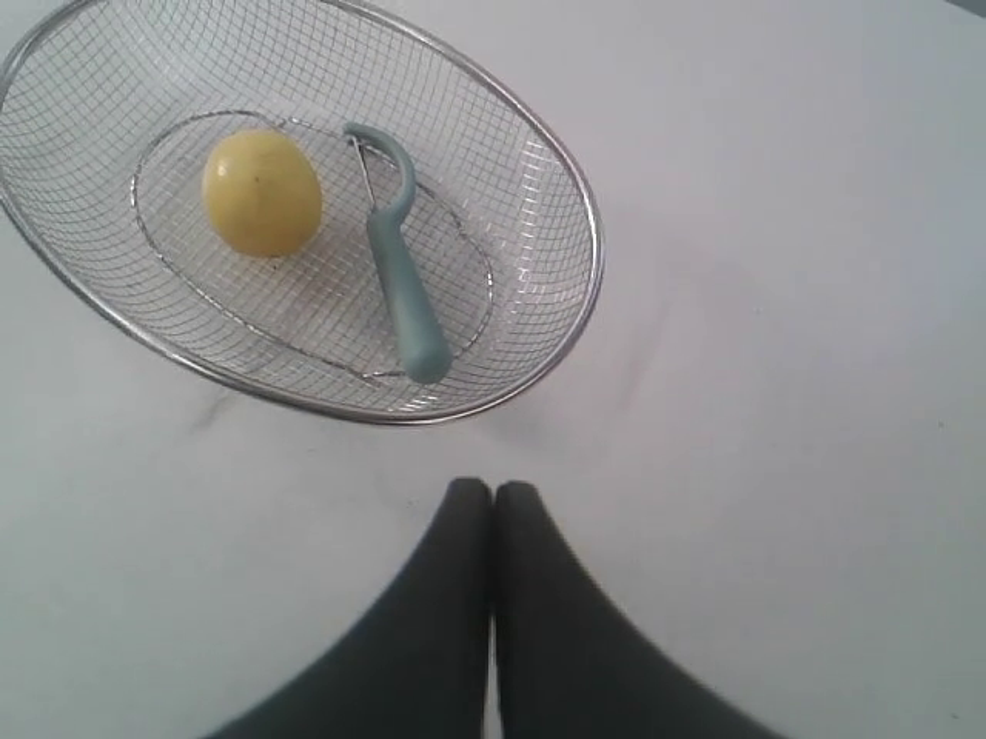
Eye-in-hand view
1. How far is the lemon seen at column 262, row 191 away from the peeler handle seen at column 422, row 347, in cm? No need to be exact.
The 3D distance between the lemon seen at column 262, row 191 and the peeler handle seen at column 422, row 347 comes to 11 cm.
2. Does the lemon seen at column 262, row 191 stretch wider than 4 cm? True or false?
True
